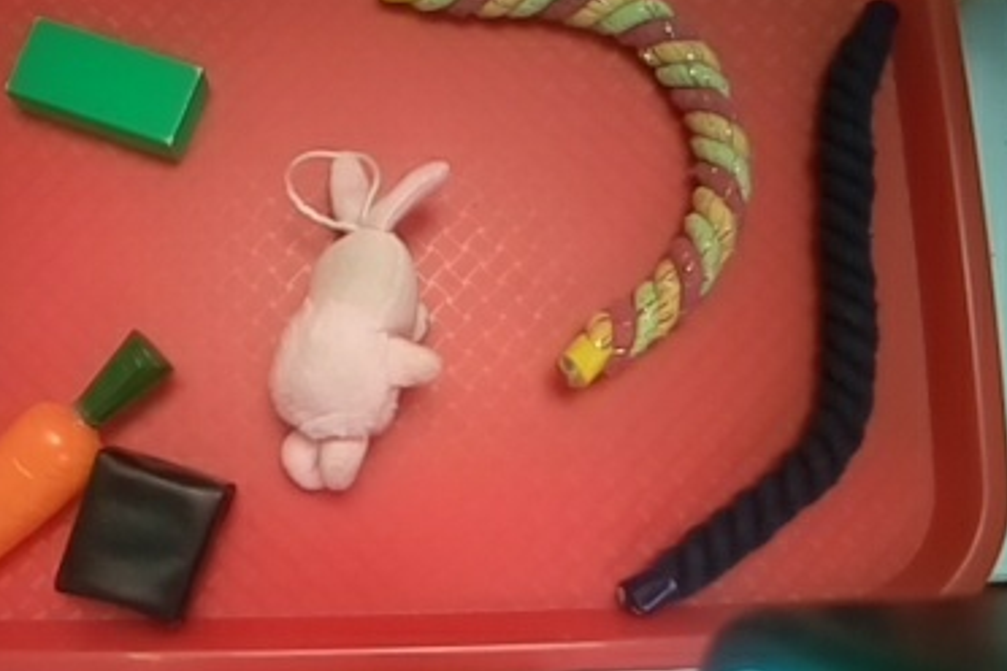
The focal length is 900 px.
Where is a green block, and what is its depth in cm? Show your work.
Position in the image: (109, 90)
Endpoints: (21, 54), (197, 117)
Span in the image = sqrt((197 - 21)^2 + (117 - 54)^2) = 187 px
Real span: about 6.3 cm
Distance = focal length * real span / span in the image = 900 * 6.3 / 187 = 30.3 cm
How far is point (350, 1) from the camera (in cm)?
30.0
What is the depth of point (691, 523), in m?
0.285
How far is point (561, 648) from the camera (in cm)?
26.6
